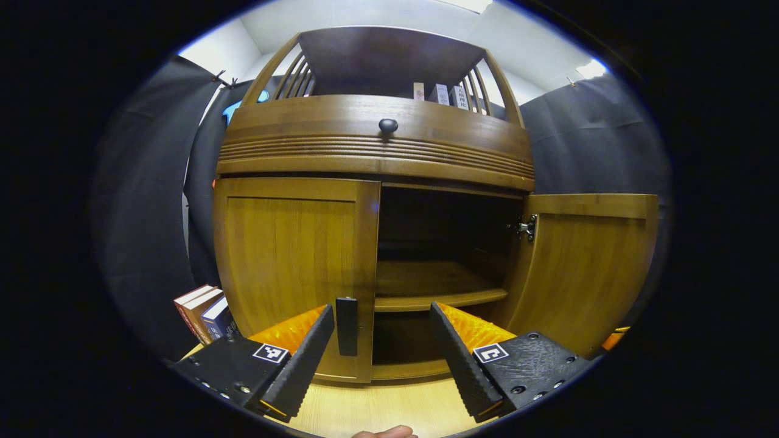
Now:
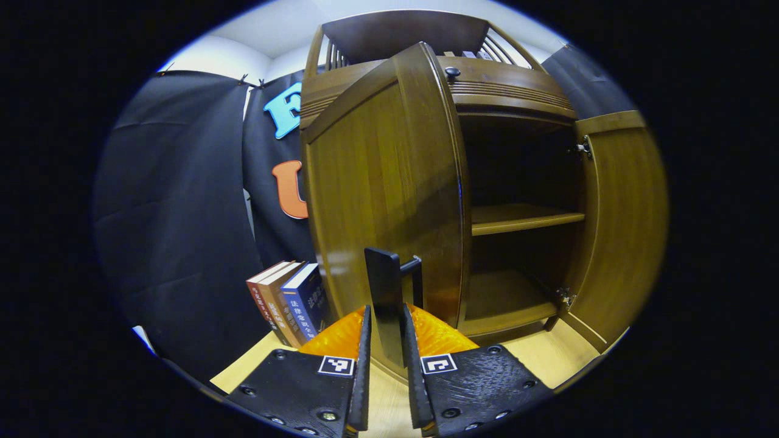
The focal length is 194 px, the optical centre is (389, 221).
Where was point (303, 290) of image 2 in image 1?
[220, 321]
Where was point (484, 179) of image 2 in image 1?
[412, 230]
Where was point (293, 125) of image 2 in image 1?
hidden
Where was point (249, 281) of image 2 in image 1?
[176, 301]
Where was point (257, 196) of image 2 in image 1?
[194, 206]
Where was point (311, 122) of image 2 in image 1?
[225, 168]
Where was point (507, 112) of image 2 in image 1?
[439, 180]
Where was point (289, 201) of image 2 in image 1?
hidden
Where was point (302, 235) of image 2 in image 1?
hidden
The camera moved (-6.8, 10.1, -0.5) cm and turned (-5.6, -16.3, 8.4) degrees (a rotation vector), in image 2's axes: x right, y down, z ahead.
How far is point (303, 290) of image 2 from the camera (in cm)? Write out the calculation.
Same point in image 1: (220, 321)
Lens distortion: too large to triangulate
Depth by eye: about 36.5 cm
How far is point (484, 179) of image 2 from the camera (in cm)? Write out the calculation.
Same point in image 1: (412, 230)
Lens distortion: too large to triangulate
Depth by eye: about 54.1 cm
